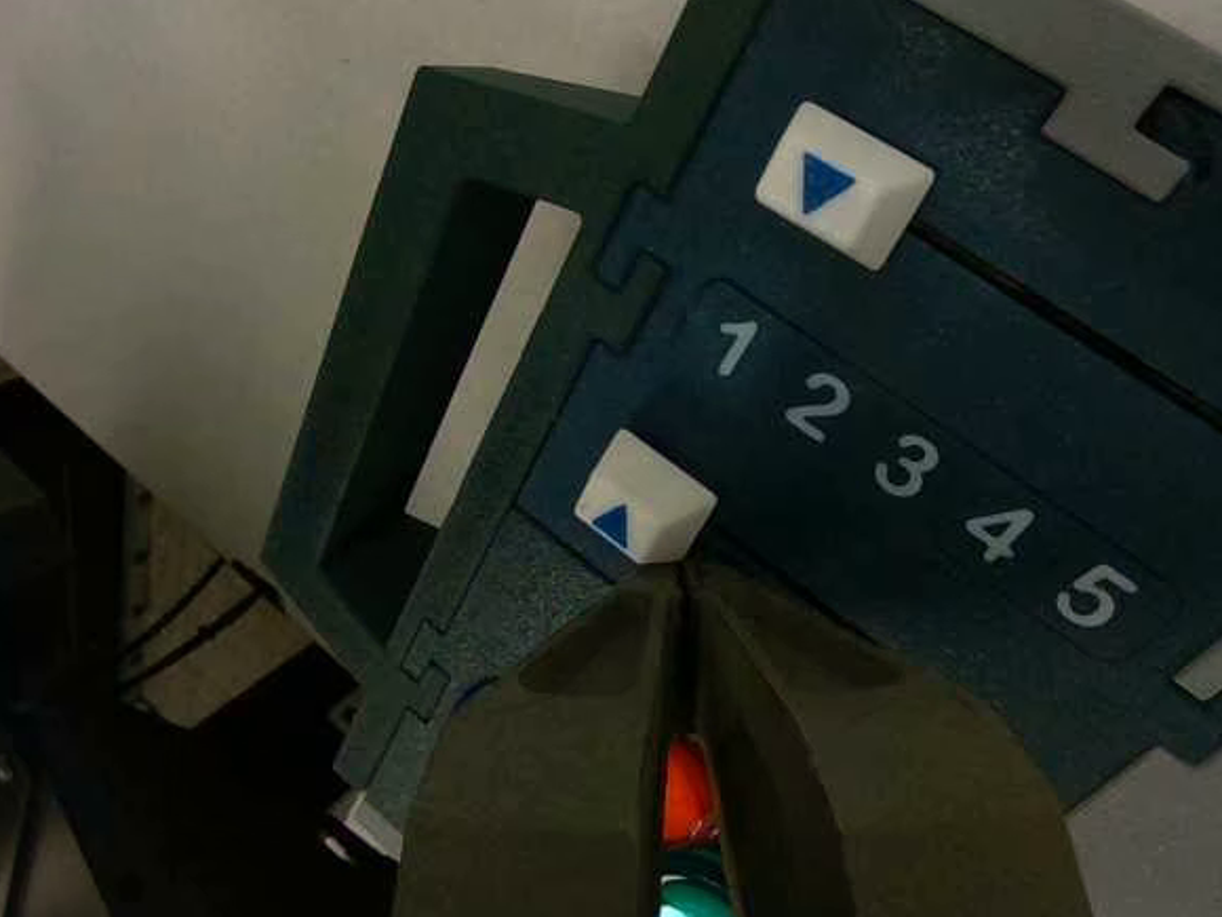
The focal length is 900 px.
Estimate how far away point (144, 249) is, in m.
0.316
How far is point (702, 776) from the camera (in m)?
0.154
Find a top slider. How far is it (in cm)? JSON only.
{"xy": [845, 182], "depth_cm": 10.4}
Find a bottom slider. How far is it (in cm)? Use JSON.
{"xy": [645, 500], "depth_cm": 13.9}
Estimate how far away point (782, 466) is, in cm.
13.5
